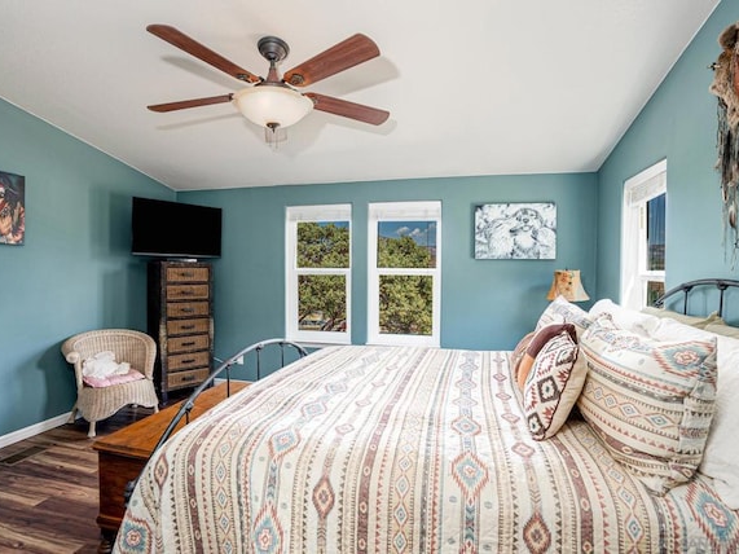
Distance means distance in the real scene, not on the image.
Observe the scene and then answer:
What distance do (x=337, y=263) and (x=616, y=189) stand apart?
264cm

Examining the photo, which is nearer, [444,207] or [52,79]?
[52,79]

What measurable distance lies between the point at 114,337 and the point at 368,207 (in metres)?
2.69

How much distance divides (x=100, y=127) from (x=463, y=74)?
293 centimetres

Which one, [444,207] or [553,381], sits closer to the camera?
[553,381]

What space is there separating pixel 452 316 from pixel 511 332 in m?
0.57

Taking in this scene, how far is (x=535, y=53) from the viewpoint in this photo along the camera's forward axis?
6.67 feet

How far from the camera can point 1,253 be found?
283 centimetres

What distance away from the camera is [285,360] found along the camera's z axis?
12.9ft

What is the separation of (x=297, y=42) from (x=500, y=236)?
2.36 metres

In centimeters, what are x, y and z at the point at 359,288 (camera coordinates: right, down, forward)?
(-10, 11, 390)

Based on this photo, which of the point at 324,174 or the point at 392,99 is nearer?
the point at 392,99

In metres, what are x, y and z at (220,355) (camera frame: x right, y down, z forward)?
(-1.70, 0.90, 4.30)

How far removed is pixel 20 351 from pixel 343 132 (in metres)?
3.06

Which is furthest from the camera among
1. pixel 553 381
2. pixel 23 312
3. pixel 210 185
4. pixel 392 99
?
pixel 210 185

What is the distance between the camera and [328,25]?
75.0 inches

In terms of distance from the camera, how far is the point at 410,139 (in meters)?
3.01

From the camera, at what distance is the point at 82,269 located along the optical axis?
3.42 m

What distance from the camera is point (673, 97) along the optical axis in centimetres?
201

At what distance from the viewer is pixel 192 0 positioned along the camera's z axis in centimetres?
180

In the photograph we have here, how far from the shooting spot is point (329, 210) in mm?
3988

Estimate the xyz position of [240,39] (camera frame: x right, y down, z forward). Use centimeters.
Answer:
(-69, -128, 202)

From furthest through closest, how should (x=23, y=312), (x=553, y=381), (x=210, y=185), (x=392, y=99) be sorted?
(x=210, y=185)
(x=23, y=312)
(x=392, y=99)
(x=553, y=381)
